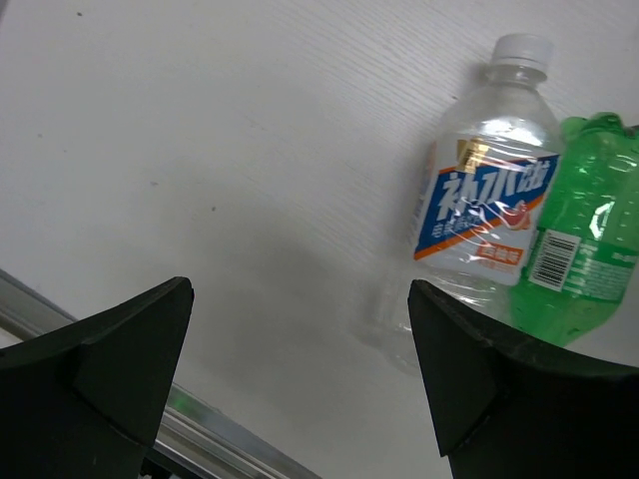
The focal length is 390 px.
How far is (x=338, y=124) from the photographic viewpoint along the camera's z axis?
264 mm

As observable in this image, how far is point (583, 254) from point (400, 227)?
0.107 metres

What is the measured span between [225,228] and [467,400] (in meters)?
0.225

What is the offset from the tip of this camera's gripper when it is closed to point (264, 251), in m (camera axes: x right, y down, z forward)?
(-0.030, -0.010, 0.138)

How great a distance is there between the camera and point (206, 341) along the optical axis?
0.308 metres

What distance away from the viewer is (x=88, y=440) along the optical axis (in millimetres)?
84

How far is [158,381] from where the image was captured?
0.120m

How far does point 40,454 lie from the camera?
7.2cm

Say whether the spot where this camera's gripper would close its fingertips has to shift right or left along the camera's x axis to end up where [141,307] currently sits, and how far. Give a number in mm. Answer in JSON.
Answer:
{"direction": "left", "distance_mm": 43}

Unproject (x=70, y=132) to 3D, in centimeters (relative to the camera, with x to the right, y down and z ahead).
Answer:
(-18.0, -8.3, 28.9)

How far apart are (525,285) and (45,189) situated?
1.130ft

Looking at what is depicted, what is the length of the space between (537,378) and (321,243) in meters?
0.221

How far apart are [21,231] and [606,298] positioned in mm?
406

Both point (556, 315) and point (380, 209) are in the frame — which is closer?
point (556, 315)

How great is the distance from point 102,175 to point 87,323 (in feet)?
0.755

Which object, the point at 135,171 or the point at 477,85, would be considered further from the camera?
the point at 135,171

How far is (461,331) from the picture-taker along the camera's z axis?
0.314ft

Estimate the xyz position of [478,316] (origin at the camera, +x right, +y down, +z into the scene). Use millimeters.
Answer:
(44, 20, 104)

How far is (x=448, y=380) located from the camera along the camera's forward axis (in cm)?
10.6

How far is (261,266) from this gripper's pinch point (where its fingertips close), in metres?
0.144

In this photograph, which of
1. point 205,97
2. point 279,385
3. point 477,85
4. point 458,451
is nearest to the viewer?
point 458,451

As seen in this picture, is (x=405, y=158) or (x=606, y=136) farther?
(x=405, y=158)

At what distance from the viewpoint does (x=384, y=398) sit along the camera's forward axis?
0.976 ft

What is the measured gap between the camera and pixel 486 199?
0.202 metres

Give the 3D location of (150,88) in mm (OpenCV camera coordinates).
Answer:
(-114, -110, 275)

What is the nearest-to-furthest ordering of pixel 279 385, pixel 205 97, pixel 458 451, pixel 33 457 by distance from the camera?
pixel 33 457
pixel 458 451
pixel 205 97
pixel 279 385

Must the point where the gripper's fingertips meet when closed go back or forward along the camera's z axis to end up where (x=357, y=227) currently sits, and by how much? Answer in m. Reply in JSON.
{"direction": "forward", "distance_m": 0.126}
